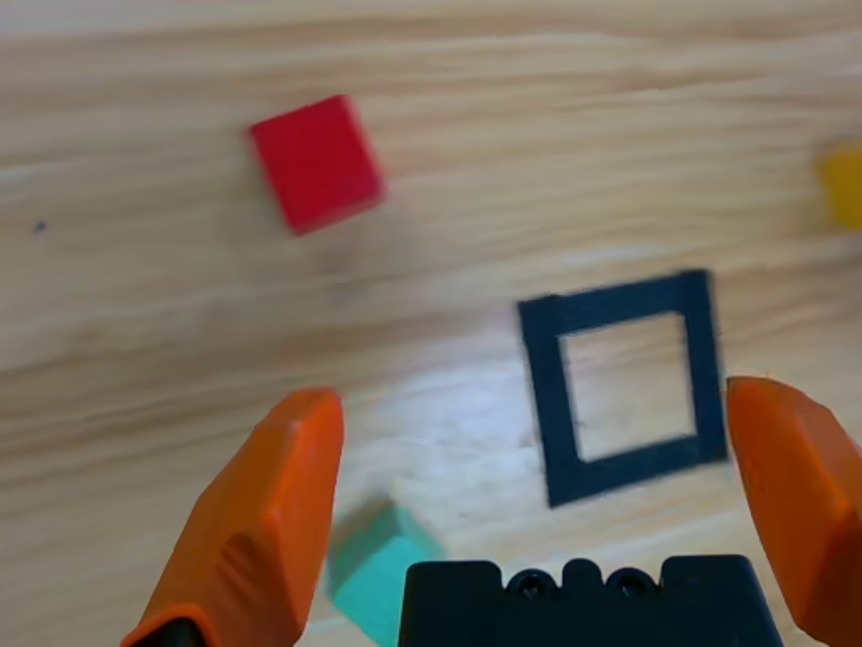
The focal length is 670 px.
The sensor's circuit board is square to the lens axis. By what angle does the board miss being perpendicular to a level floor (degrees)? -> 82
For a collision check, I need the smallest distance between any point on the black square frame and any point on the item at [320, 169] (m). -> 0.083
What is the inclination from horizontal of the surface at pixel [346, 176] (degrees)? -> 0
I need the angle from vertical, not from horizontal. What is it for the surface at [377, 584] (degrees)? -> 87
